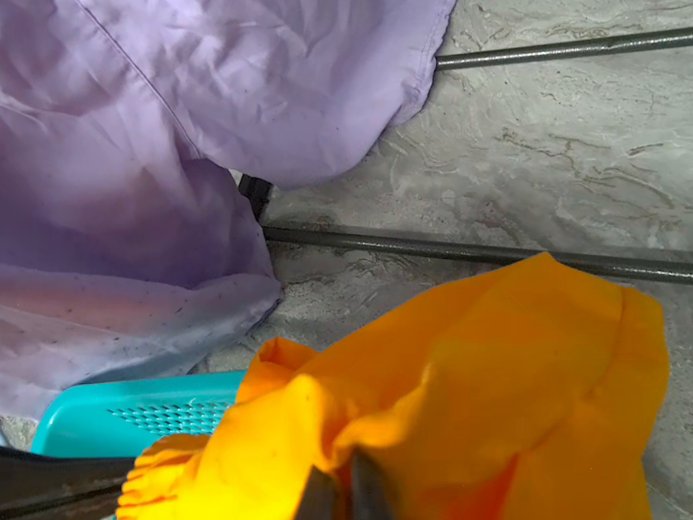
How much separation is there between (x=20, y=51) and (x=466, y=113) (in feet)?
1.119

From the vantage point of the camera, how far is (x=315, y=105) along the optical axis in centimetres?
36.8

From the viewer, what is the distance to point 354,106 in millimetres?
413

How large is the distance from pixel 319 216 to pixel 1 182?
252 mm

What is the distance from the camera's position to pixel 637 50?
1.188 feet

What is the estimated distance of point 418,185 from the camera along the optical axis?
15.77 inches

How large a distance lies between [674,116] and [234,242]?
36.6 cm

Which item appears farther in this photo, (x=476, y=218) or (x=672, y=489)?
(x=476, y=218)

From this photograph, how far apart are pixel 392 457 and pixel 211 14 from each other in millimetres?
230

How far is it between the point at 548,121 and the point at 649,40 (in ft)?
0.330

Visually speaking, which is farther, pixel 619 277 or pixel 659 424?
pixel 619 277

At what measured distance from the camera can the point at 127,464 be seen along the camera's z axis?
0.164 meters

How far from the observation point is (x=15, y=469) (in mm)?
142

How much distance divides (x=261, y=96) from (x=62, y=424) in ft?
0.883

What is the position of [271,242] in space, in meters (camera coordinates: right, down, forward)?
(-0.077, -0.018, 0.446)

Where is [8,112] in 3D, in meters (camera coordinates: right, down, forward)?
(-0.170, -0.070, 0.216)

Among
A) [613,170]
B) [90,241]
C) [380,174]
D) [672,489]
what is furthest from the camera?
[380,174]

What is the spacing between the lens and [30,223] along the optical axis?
0.875 feet

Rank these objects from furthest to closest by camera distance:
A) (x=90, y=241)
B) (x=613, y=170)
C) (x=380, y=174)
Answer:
(x=380, y=174) > (x=613, y=170) > (x=90, y=241)

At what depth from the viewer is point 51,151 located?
0.819ft

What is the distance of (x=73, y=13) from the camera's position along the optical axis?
20.7 cm

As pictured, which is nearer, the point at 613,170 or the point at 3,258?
the point at 3,258

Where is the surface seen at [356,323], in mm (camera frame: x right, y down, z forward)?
(8, 49, 374)
